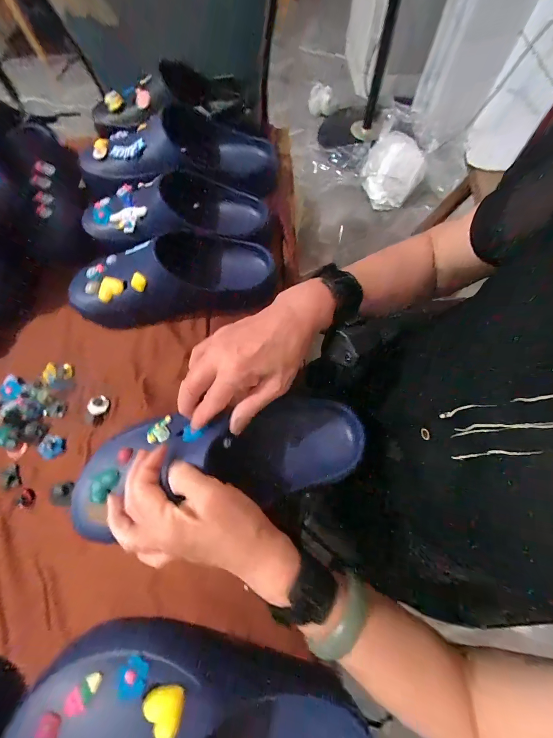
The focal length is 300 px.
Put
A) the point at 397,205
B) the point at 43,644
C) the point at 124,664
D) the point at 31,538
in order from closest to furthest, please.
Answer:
the point at 124,664 < the point at 43,644 < the point at 31,538 < the point at 397,205

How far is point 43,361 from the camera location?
0.394m

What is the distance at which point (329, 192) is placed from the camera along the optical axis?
45.12 inches

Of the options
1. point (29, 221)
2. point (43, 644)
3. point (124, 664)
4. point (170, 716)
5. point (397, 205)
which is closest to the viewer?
point (170, 716)

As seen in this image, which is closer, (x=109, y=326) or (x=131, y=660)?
(x=131, y=660)

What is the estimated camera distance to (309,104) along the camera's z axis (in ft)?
4.253

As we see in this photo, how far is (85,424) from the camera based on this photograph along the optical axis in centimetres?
36.7

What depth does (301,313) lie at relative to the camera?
0.269 meters

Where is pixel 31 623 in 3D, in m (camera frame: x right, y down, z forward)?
(-0.245, 0.254, 0.304)

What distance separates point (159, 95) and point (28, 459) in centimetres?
58.0

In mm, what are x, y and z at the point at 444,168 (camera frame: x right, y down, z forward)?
(621, -740, 1123)

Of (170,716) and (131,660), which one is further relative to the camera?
(131,660)

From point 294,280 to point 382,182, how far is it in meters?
0.937

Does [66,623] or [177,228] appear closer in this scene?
[66,623]

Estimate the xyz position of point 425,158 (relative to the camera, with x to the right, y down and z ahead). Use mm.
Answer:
(523, -738, 1070)

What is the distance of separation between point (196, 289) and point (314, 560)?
0.343 m

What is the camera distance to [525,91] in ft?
3.578

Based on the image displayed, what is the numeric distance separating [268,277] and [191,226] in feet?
0.390

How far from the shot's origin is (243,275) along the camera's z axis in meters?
0.420

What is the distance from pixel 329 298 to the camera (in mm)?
280

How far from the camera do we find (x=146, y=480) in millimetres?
245

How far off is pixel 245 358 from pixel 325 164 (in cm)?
126.8

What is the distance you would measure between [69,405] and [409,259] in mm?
432
